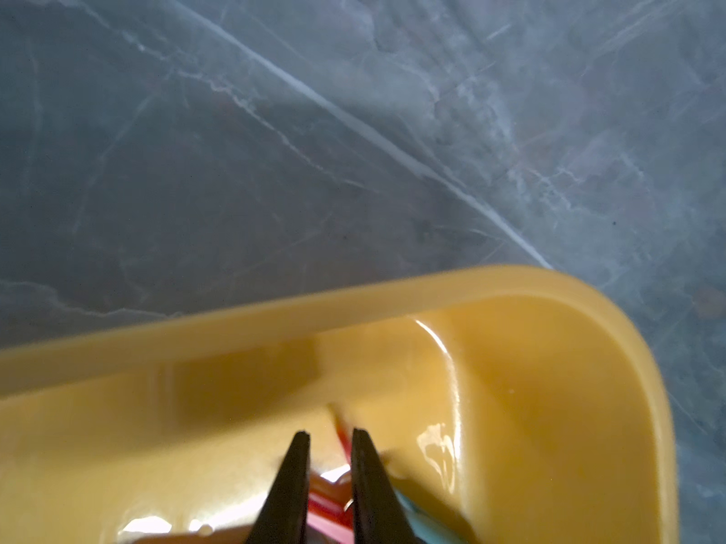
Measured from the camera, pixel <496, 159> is 13.9 cm away.
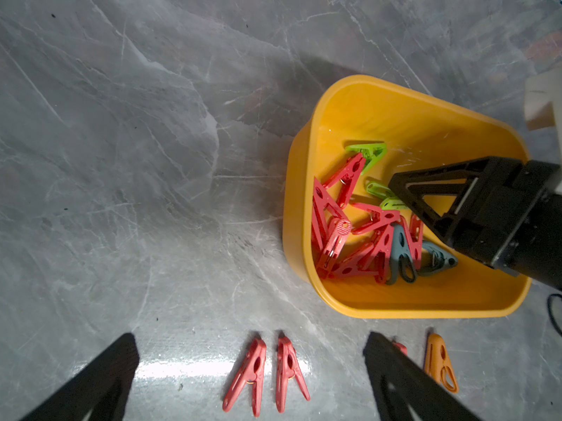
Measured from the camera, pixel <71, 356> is 15.2 cm away.
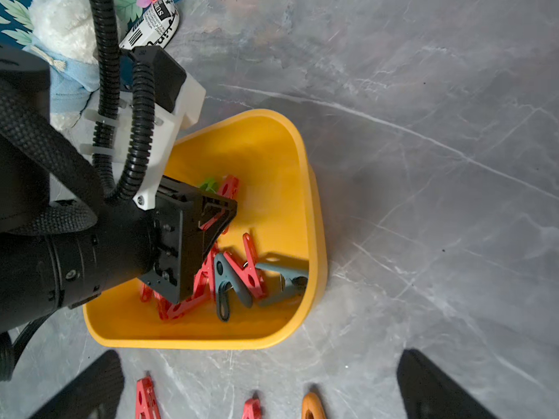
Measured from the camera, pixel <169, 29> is 38.6 cm away.
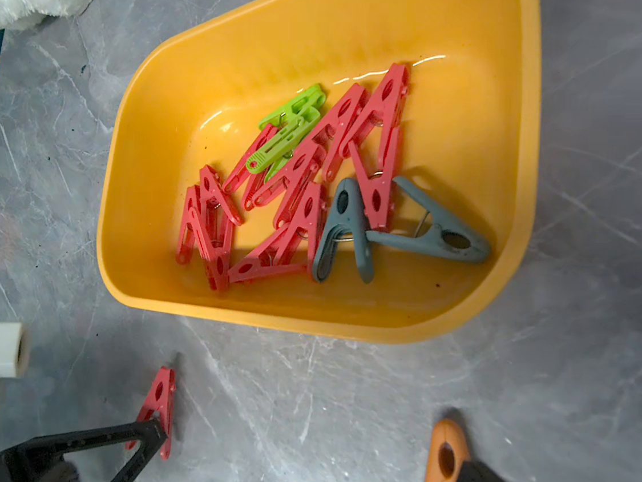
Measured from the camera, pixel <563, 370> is 18.4 cm away.
